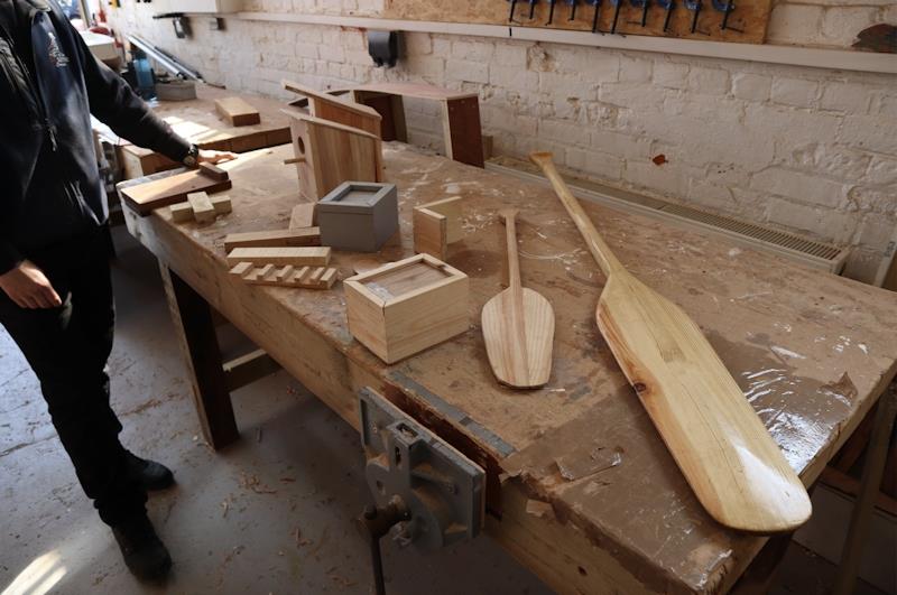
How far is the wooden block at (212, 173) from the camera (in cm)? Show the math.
Opposite edges: (199, 165), (229, 179)
True size ≈ 9.6 cm
Apparent size = √((229 − 199)² + (179 − 165)²) = 33 px
Focal length ≈ 620 px
Distance = focal length × true size ÷ apparent size = 620 × 9.6 ÷ 33 = 180.4 cm
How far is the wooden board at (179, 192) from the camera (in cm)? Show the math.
Opposite edges: (128, 205), (229, 178)
True size ≈ 28.9 cm
Apparent size = √((229 − 128)² + (205 − 178)²) = 105 px
Distance = focal length × true size ÷ apparent size = 620 × 28.9 ÷ 105 = 170.6 cm
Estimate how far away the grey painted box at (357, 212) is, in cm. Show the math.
Opposite edges: (315, 216), (398, 216)
True size ≈ 18.2 cm
Apparent size = 398 − 315 = 83 px
Distance = focal length × true size ÷ apparent size = 620 × 18.2 ÷ 83 = 136.0 cm
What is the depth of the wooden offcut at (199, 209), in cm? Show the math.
Opposite edges: (196, 192), (207, 222)
True size ≈ 7.9 cm
Apparent size = √((207 − 196)² + (222 − 192)²) = 32 px
Distance = focal length × true size ÷ apparent size = 620 × 7.9 ÷ 32 = 153.1 cm
